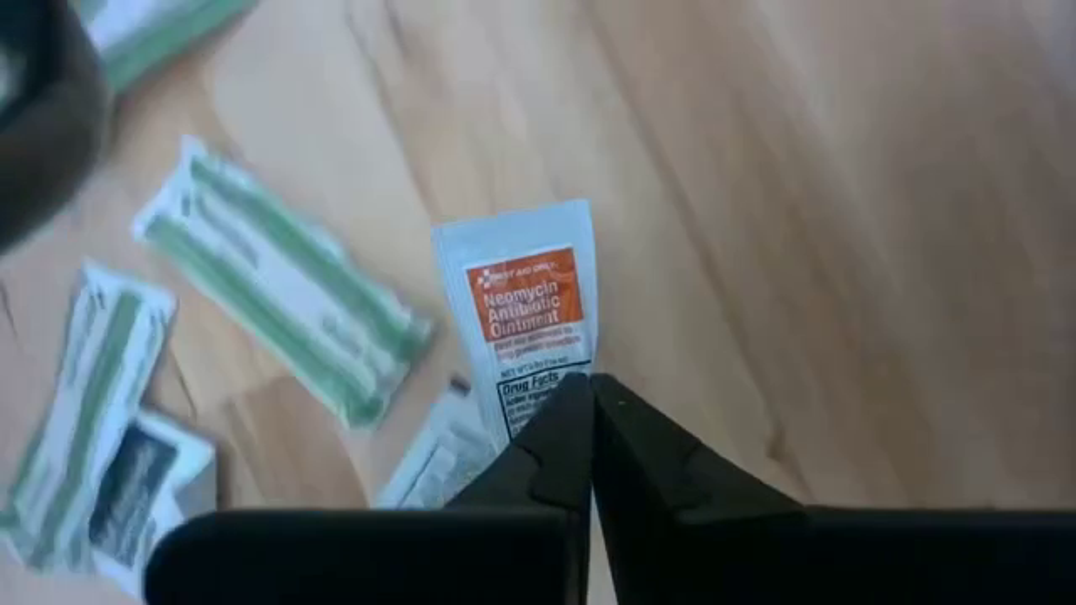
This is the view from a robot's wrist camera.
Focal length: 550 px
which is narrower irl: the orange-red label or the pale sachet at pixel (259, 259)? The orange-red label
Compared with the orange-red label, which side is the pale sachet on in the image, left or right? Left
To end up at the orange-red label, should the green strip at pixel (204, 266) be nudged left or right? Right
